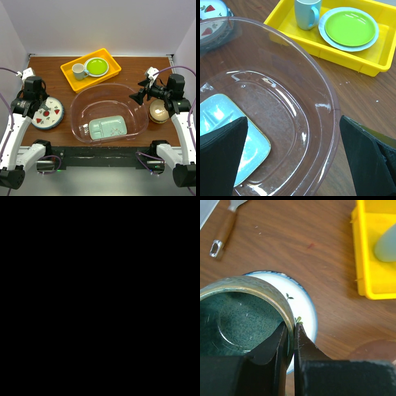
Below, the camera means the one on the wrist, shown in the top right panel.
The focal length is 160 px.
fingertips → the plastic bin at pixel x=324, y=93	151 mm
